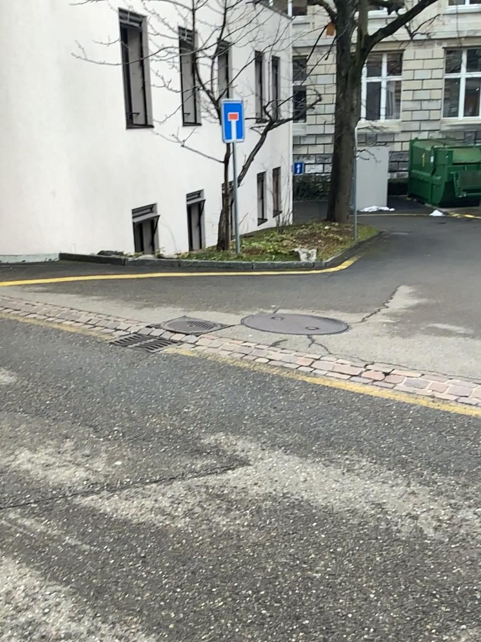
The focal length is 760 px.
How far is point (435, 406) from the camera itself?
4.58 meters

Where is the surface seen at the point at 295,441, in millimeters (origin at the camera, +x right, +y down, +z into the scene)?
(293, 644, 4026)

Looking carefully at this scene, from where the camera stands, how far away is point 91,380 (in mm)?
4907

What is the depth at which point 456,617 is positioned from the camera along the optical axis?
260cm

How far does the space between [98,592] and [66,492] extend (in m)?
0.83

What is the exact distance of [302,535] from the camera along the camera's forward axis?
3.12 metres

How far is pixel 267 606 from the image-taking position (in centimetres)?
264

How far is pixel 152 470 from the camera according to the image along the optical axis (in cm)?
368

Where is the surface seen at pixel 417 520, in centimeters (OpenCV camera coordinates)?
(76, 86, 324)

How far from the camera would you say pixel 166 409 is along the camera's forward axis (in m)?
4.45

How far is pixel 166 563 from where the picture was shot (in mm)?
2891

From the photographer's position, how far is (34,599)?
2.64m

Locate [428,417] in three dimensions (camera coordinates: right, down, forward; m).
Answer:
(1.09, 0.56, 4.41)
